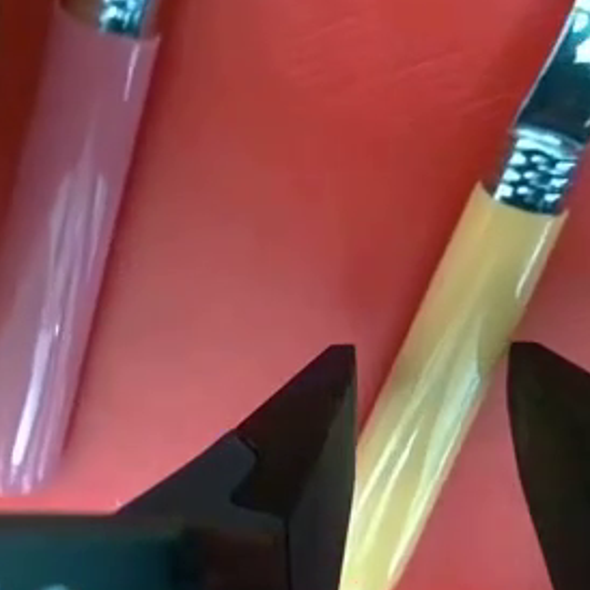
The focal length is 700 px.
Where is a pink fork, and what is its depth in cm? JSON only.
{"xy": [67, 281], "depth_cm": 10.4}
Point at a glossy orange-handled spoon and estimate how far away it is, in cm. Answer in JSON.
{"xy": [476, 321], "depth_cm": 10.2}
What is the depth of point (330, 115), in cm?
9.4
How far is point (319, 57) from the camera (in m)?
0.091
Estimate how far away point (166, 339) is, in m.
0.116
